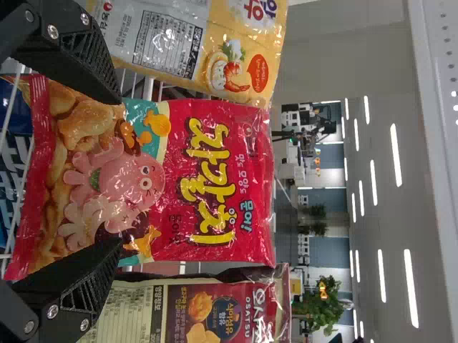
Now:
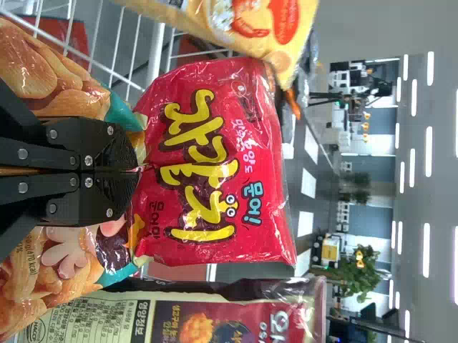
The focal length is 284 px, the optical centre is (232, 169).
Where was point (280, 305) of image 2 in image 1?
[258, 284]
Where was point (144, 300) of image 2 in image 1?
[159, 285]
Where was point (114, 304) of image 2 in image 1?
[135, 290]
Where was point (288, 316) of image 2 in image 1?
[264, 292]
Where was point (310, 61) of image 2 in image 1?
hidden
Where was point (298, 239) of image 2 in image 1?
hidden
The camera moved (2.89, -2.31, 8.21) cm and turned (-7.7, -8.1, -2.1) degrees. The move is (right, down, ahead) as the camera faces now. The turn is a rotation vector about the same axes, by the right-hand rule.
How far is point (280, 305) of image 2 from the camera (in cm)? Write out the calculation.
Match in image 1: (258, 284)
Lens distortion: small
With the camera's turn undone = (258, 284) rotated by (7.7, 8.1, 2.1) degrees = (294, 245)
Parallax in y = 245 - 305 = -60 px
Pixels from centre = 245 - 169 = 76 px
Depth = (focal length · move down - pixels from centre · move ahead) / parallax = (284 · (-2.31) - 76 · 8.21) / (-60) = (-656.04 - 623.96) / (-60) = -1280 / (-60) = 21.3 cm
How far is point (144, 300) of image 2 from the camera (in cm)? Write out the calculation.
Match in image 1: (159, 285)
Lens distortion: small
With the camera's turn undone = (159, 285) rotated by (7.7, 8.1, 2.1) degrees = (200, 238)
Parallax in y = 238 - 300 = -62 px
Pixels from centre = 238 - 169 = 69 px
Depth = (focal length · move down - pixels from centre · move ahead) / parallax = (284 · (-2.31) - 69 · 8.21) / (-62) = (-656.04 - 566.49) / (-62) = -1222.53 / (-62) = 19.7 cm
